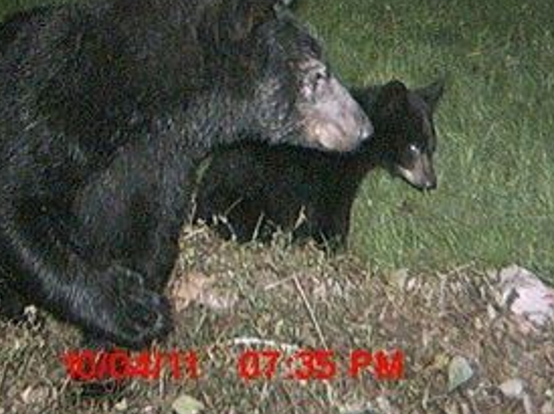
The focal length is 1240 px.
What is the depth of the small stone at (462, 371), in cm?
392.6
